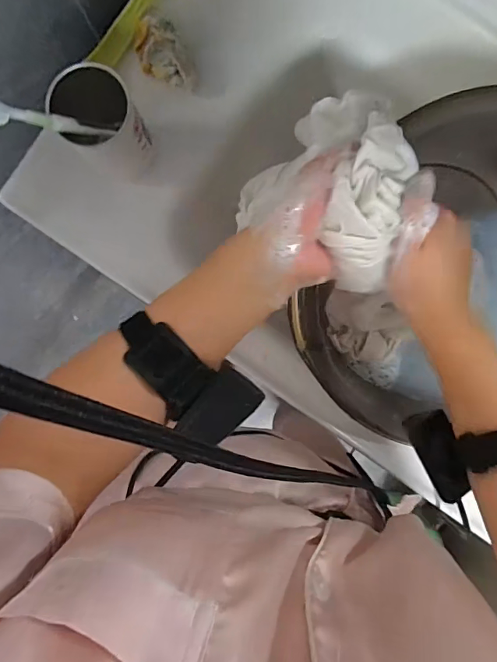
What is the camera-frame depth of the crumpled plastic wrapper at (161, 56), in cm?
50.0
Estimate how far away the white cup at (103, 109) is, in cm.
46.4
